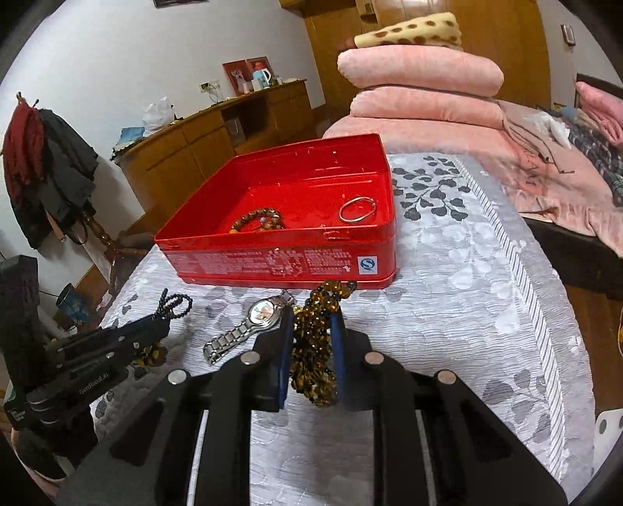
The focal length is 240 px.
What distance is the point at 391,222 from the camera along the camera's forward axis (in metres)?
0.16

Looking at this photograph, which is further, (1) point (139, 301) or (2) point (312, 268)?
(1) point (139, 301)

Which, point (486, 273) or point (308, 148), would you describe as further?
point (308, 148)

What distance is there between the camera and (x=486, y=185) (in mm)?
272

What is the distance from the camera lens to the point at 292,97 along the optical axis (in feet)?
7.16

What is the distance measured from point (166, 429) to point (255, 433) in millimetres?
114

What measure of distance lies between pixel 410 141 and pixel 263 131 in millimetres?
1815

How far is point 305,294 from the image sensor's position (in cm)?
21.3

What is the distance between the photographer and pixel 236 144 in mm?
1790

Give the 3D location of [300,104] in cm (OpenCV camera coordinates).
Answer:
(-14.1, -170.0, 231.8)

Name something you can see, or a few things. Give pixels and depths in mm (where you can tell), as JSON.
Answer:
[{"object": "stand", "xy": [98, 231]}, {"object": "open red tin box", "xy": [280, 265], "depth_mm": 200}, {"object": "brown bead bracelet", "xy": [264, 220]}, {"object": "silver wristwatch", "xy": [249, 324], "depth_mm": 193}, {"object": "silver bangle", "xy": [357, 209]}, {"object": "amber-brown bead necklace", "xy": [313, 350]}]

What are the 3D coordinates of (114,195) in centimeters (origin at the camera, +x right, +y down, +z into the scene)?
(-152.4, -46.1, 132.7)

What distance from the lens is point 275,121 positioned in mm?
2063

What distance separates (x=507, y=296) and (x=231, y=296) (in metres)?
0.26

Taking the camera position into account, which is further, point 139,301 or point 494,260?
point 139,301

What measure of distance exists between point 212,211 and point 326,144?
0.20 meters

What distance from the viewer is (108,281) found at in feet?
3.83

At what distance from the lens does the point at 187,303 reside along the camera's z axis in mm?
234
